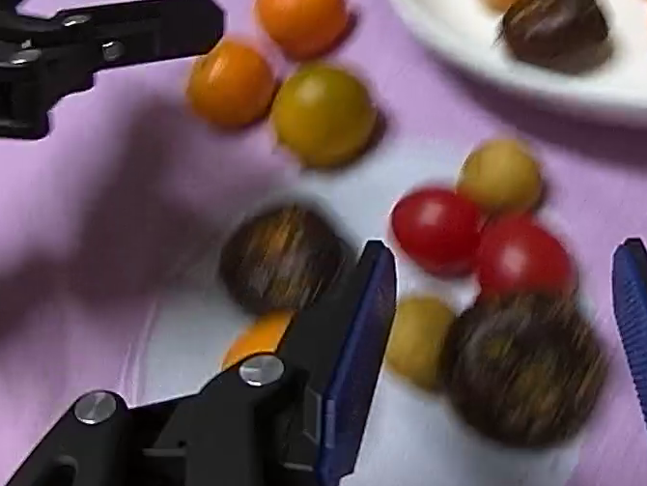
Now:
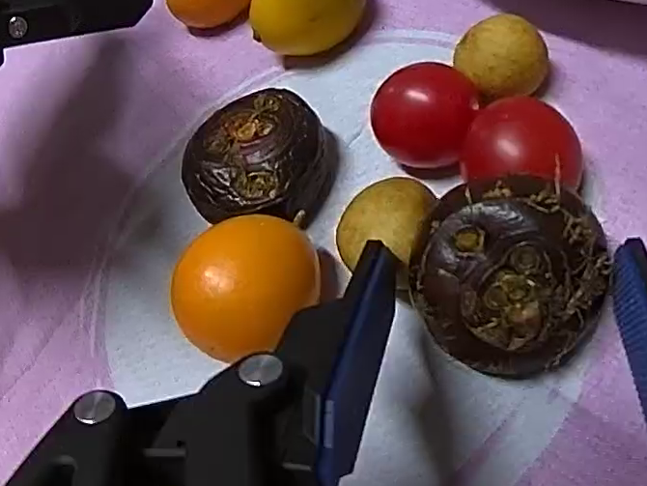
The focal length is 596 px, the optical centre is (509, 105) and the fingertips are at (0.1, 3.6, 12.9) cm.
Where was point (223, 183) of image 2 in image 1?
[259, 284]
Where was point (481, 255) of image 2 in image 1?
[506, 358]
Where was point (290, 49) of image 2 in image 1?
[310, 158]
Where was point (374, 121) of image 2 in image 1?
[391, 235]
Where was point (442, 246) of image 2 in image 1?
[470, 354]
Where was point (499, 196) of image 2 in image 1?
[511, 307]
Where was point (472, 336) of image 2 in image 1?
[500, 422]
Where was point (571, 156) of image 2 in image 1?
[566, 266]
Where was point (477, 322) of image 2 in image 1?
[506, 412]
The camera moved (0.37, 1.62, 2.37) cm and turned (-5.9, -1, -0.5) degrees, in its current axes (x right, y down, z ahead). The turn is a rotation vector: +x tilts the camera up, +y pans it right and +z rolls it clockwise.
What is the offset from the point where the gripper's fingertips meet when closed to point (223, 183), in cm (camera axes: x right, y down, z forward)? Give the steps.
Same point in image 1: (259, 284)
Lens distortion: significant, but it mostly cancels in the depth
With the camera's turn undone = (259, 284) rotated by (5.9, 1, 0.5) degrees = (276, 216)
Parallax in x = 276 - 223 = 53 px
Pixels from centre = 276 - 509 = -233 px
Depth = (focal length · move right - pixels from centre · move ahead) / parallax = (596 · 0.37 - (-233) · 2.37) / 53 = (220.52 - (-552.21)) / 53 = 772.73 / 53 = 14.6 cm
Right of the camera ≈ -7.7 cm
Down from the camera ≈ 2.1 cm
From the fingertips = (right, down, depth) - fingertips = (-7.7, 2.1, 14.6) - (0.1, 3.6, 12.9) = (-7.8, -1.5, 1.7) cm
Between the fingers? no
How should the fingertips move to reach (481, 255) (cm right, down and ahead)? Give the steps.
Same point in image 1: (506, 358)
Lens distortion: too large to triangulate
Depth by eye ≈ 11.1 cm
Right of the camera = (x - centre x) · depth / focal length = (481 - 509) · 11.1 / 596 = -0.5 cm
Down from the camera = (y - centre y) · depth / focal length = (255 - 105) · 11.1 / 596 = 2.8 cm
From the fingertips = (right, down, depth) - fingertips = (-0.5, 2.8, 11.1) - (0.1, 3.6, 12.9) = (-0.6, -0.8, -1.8) cm
Between the fingers? maybe
